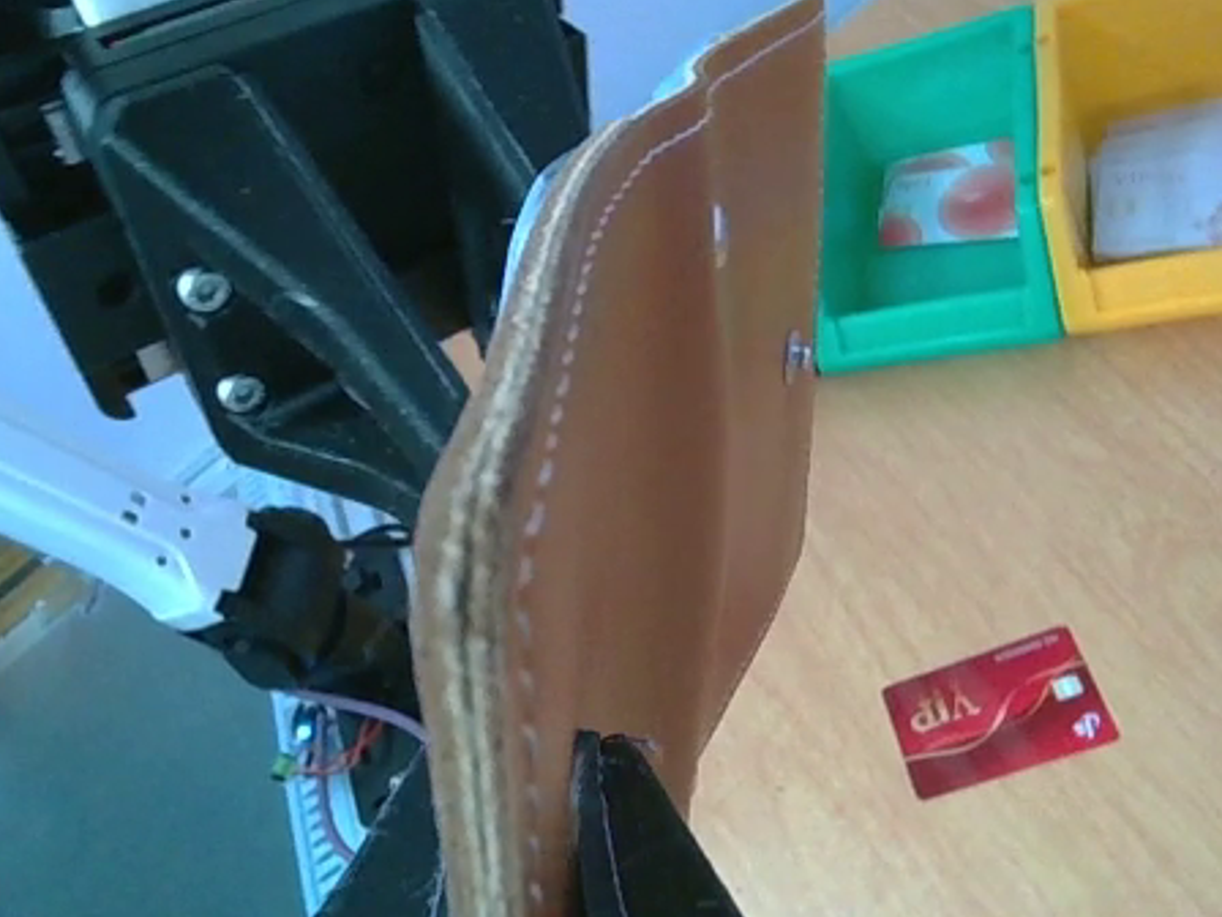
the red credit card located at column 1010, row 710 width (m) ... 0.049
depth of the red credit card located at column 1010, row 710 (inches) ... 18.0
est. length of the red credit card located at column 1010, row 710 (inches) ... 3.2
